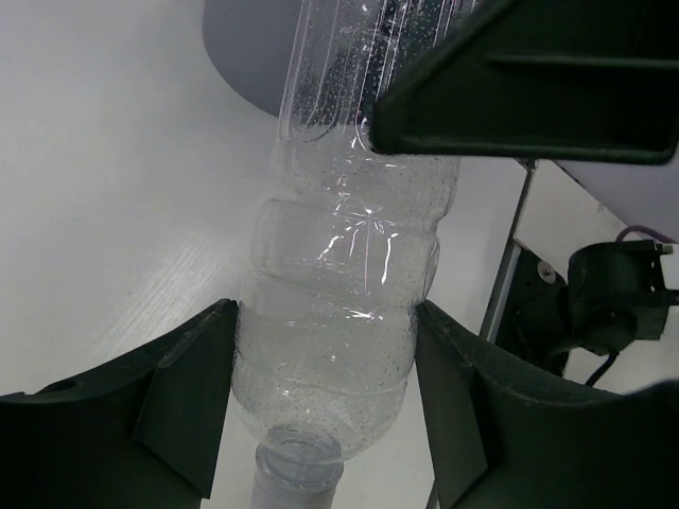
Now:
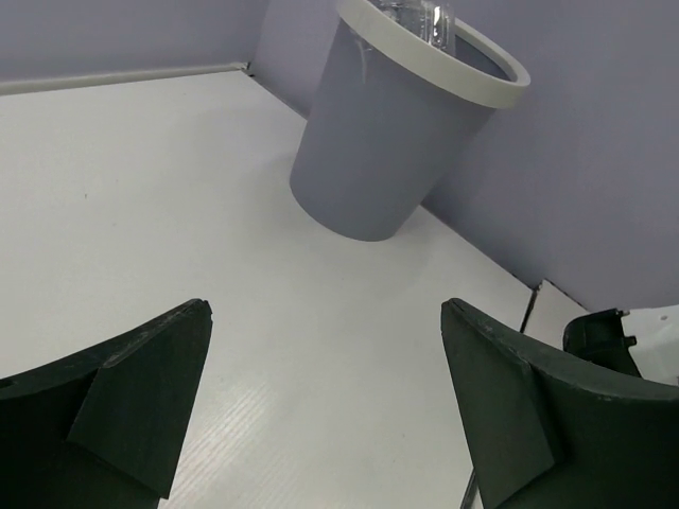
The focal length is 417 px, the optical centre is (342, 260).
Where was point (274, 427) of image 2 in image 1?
hidden
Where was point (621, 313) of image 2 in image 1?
[660, 249]
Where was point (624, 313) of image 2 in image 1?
[664, 249]
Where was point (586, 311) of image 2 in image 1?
[583, 190]
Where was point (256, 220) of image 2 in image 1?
[153, 111]
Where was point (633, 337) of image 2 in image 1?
[670, 290]
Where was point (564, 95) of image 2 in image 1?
out of view
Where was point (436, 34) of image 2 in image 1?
out of view
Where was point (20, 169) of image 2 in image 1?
out of view
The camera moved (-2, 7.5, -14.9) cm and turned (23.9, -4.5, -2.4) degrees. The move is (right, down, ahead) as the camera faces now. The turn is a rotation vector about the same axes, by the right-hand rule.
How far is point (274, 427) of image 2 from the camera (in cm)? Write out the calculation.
Match in image 1: hidden, so can't triangulate
Depth ≈ 36.3 cm
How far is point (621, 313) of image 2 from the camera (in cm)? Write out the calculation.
Match in image 1: (660, 249)
Lens distortion: small
With the camera's turn undone = (660, 249) rotated by (-23.9, 4.5, 2.4) degrees = (745, 455)
Shift in y = 455 - 313 = 142 px
Pixels from centre = 455 - 260 = 195 px
Depth = (focal length × move down - pixels from centre × move ahead) / shift = (417 × 7.5 - 195 × (-14.9)) / 142 = (3127.5 - (-2905.5)) / 142 = 6033 / 142 = 42.5 cm
